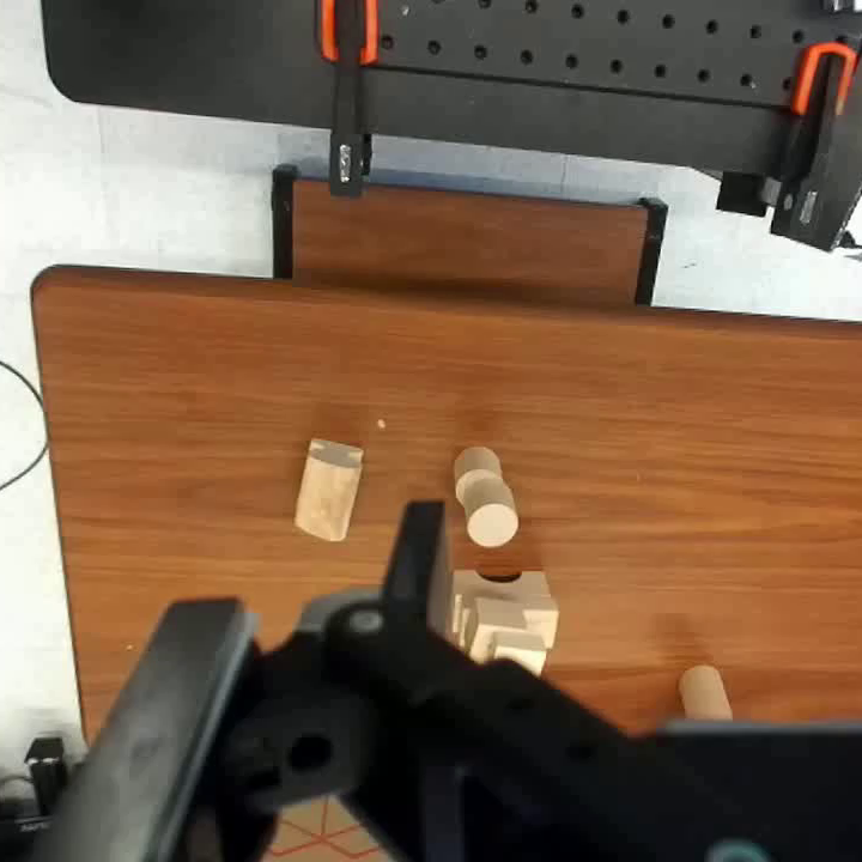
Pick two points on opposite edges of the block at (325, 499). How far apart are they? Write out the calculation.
Physical size ≈ 5.8 cm
Edge pixels: (317, 537), (338, 443)
Size in the image = √((338 - 317)² + (537 - 443)²) = 96 px
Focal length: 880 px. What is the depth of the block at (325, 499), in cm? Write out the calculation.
Distance = focal length · physical size / size in the image = 880 · 5.8 / 96 = 53.2 cm
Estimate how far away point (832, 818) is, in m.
0.084
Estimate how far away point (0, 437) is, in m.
1.303
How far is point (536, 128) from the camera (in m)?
0.474
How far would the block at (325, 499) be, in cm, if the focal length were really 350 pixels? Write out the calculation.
Distance = focal length · physical size / size in the image = 350 · 5.8 / 96 = 21.1 cm
